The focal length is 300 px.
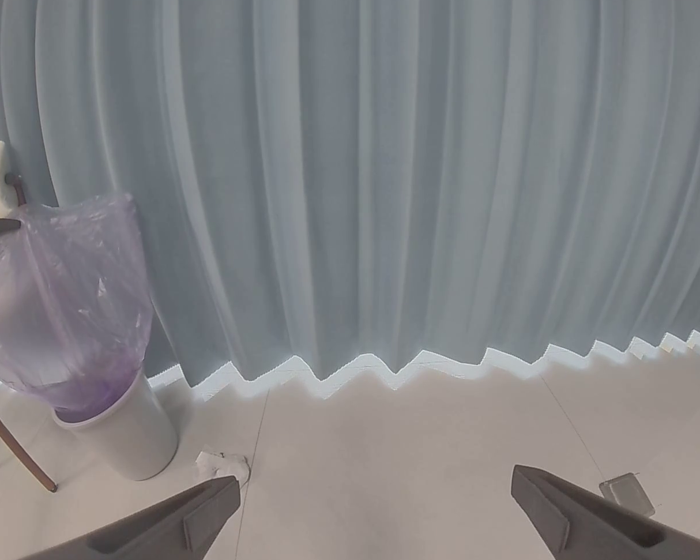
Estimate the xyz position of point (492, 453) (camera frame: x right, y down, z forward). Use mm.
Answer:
(304, 364, 529)

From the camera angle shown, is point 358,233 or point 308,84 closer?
point 308,84

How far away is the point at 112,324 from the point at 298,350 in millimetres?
445

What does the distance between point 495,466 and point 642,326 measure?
2.288 ft

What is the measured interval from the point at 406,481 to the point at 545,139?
740mm

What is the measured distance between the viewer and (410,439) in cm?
58.8

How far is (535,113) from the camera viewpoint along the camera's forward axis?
0.49 meters

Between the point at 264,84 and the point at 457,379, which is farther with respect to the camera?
the point at 457,379

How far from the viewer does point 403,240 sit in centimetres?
61.5

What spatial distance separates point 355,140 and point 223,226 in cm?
30.8

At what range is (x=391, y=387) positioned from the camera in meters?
0.73

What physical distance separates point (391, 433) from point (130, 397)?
0.54 meters

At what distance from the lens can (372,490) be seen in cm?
48.9

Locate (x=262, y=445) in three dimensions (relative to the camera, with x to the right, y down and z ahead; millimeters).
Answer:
(-206, 362, 599)

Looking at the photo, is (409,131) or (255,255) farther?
(255,255)

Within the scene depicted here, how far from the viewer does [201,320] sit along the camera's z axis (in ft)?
2.43

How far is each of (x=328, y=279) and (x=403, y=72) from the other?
429 millimetres

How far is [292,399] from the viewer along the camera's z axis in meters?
0.72

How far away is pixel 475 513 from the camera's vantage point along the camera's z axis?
16.43 inches

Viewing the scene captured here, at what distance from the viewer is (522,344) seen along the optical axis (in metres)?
0.73

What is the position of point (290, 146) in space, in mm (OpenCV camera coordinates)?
(-107, -240, 529)
